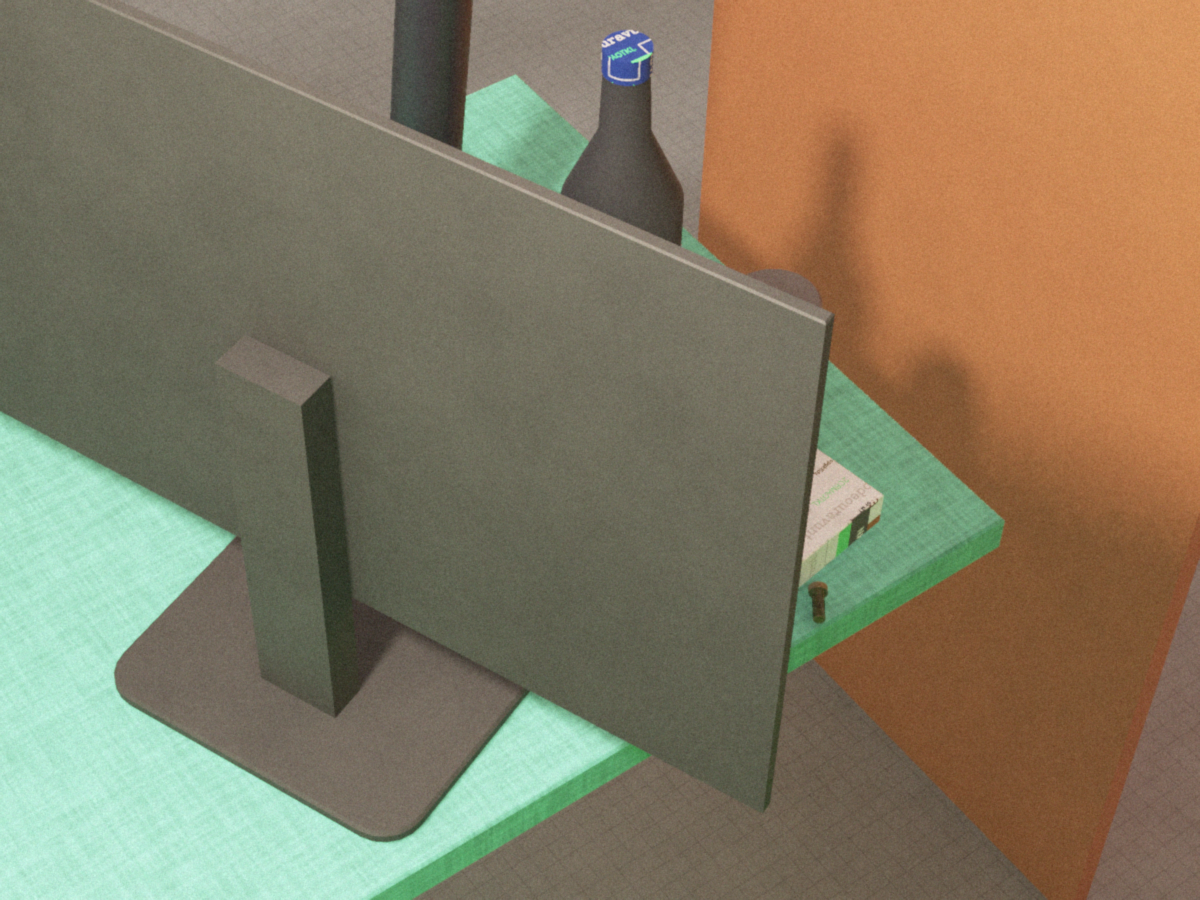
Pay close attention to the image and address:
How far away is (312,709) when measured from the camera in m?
1.380

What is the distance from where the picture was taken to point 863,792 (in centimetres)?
217.5

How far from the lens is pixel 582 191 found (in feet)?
4.600

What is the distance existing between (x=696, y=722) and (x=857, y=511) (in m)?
0.300

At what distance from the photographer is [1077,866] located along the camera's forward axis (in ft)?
6.669

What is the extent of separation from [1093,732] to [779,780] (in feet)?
1.198

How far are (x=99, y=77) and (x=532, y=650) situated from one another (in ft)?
1.236

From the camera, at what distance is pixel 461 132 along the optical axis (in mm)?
1447

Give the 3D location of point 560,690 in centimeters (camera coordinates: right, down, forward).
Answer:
(-2.2, 13.1, 126.7)

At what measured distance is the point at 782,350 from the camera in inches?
38.93

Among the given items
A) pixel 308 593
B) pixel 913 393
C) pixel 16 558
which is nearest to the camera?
pixel 308 593

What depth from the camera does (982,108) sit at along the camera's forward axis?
167.5 cm

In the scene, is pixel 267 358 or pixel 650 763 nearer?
pixel 267 358

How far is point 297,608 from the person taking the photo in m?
1.314

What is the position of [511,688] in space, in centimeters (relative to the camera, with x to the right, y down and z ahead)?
(-5.3, 14.3, 139.3)

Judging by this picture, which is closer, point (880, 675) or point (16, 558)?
point (16, 558)

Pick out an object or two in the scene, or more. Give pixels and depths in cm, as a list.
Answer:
- bolt (818, 600): 144.3 cm

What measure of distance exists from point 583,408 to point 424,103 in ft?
1.259
